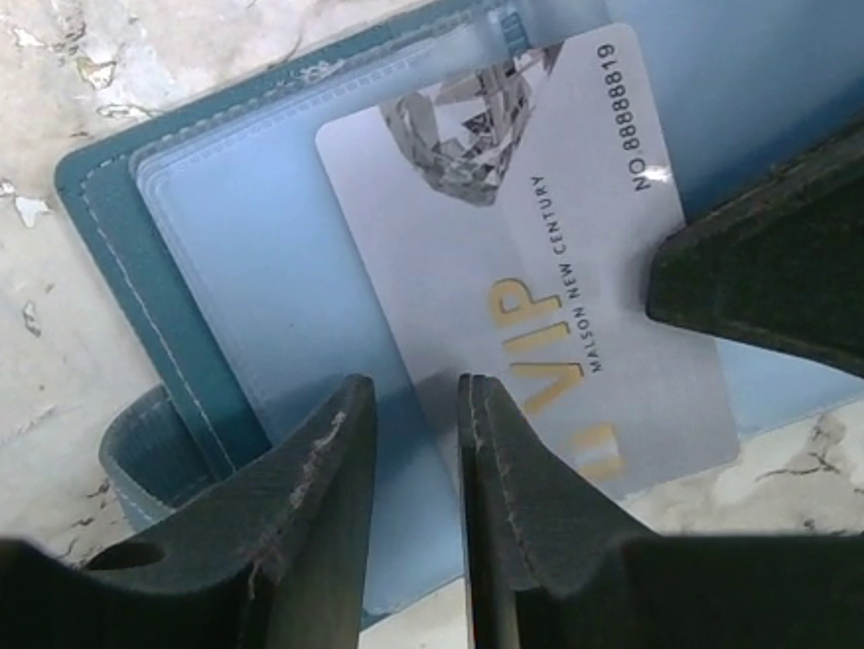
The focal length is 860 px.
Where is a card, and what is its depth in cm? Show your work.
Pixel: (504, 172)
Edge pixels: (390, 330), (654, 247)
Apparent span = sqrt((654 - 390)^2 + (330 - 247)^2) = 277 px
Physical span: about 4.8 cm
Depth = focal length * physical span / apparent span = 860 * 4.8 / 277 = 14.9 cm
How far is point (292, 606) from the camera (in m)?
0.080
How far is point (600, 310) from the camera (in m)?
0.153
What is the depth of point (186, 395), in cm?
14.4
